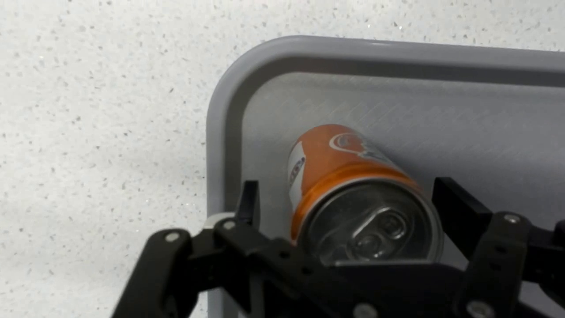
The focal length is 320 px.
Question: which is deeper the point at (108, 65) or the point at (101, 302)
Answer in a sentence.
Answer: From the camera's viewpoint, the farther of the point at (108, 65) and the point at (101, 302) is the point at (101, 302).

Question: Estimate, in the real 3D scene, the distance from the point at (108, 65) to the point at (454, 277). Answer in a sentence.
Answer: The point at (108, 65) and the point at (454, 277) sit about 214 millimetres from each other.

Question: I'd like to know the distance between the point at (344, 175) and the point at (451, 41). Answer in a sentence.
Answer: The point at (451, 41) lies at a distance from the point at (344, 175) of about 131 millimetres.

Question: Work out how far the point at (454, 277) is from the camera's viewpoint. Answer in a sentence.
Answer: The distance between the lens and the point at (454, 277) is 88 millimetres.

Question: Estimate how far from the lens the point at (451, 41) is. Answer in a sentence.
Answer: From the viewpoint of this photo, the point at (451, 41) is 202 millimetres away.

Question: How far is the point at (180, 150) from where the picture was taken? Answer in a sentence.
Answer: In camera coordinates, the point at (180, 150) has a depth of 217 millimetres.

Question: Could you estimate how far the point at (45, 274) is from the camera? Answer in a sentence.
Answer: The camera's distance to the point at (45, 274) comes out to 240 millimetres.

